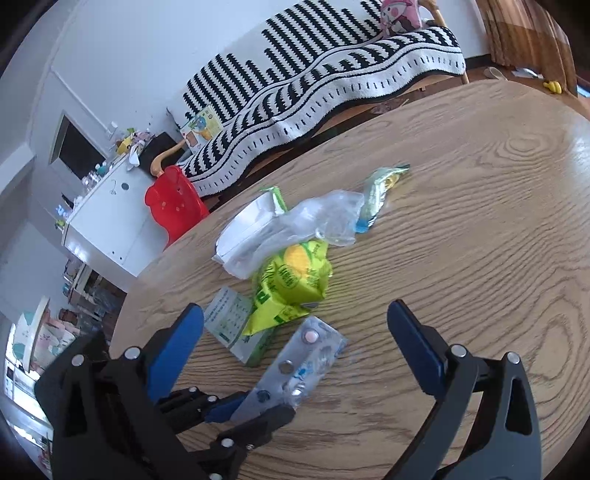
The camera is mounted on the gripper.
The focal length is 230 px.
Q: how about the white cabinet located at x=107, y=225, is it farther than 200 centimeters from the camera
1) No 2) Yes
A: 1) No
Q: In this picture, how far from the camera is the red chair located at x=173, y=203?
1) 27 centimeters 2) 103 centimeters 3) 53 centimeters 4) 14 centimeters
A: 2) 103 centimeters
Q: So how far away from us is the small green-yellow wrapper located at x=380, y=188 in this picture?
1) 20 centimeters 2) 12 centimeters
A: 1) 20 centimeters
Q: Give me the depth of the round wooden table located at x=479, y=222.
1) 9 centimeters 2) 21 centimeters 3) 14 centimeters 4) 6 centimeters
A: 3) 14 centimeters
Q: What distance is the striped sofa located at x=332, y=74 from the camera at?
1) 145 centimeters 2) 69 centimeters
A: 2) 69 centimeters
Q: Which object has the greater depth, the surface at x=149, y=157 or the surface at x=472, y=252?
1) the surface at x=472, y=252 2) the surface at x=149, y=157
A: 2) the surface at x=149, y=157
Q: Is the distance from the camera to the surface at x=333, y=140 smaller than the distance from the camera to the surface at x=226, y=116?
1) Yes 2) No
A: 1) Yes
